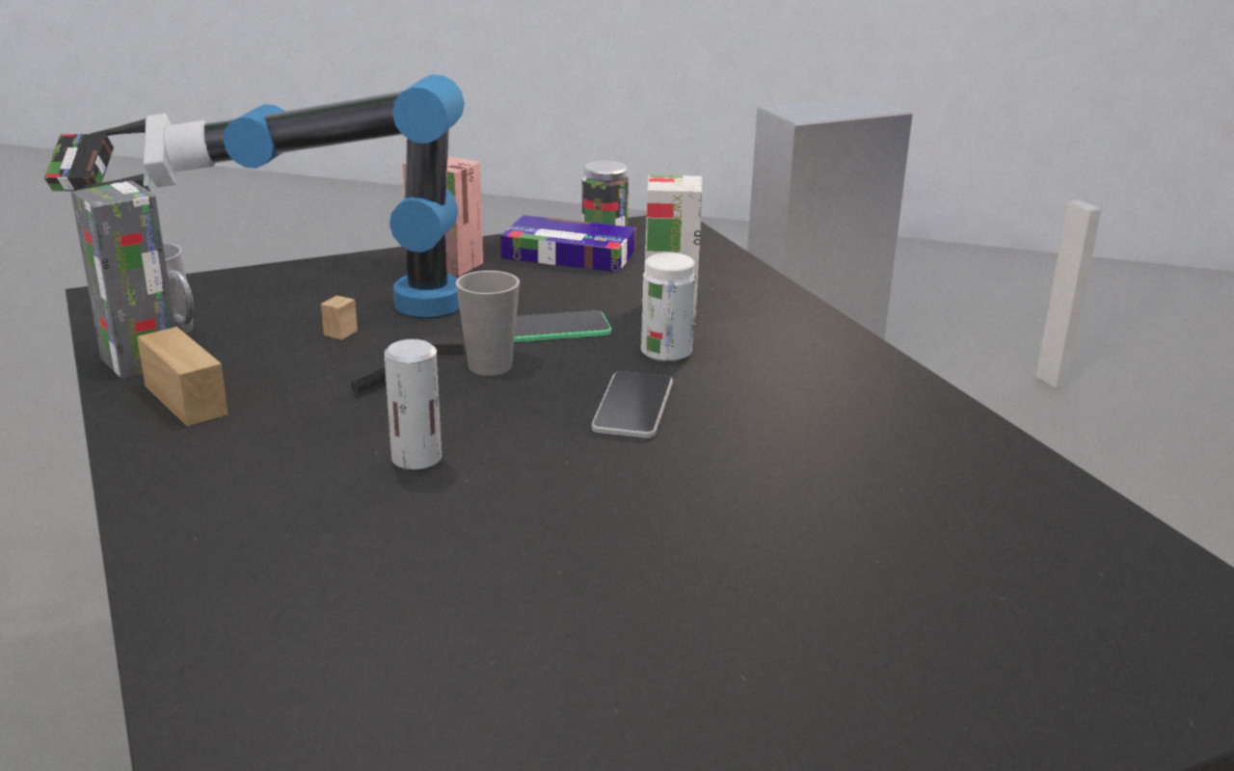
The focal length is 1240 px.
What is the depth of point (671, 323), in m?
1.554
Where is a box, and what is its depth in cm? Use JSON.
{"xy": [569, 243], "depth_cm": 186.7}
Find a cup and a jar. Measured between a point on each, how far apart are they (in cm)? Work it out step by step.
Cup: pixel (489, 319), depth ≈ 149.8 cm
Jar: pixel (605, 193), depth ≈ 194.3 cm
Difference in the image plane ≈ 26.0 cm
Depth difference = 194.3 - 149.8 = 44.5 cm
Distance = sqrt(difference in the image plane^2 + depth difference^2) = sqrt(26.0^2 + 44.5^2) = 51.5 cm
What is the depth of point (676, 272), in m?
1.527
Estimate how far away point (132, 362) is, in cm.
151.1
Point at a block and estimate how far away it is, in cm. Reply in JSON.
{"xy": [447, 344], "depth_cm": 158.7}
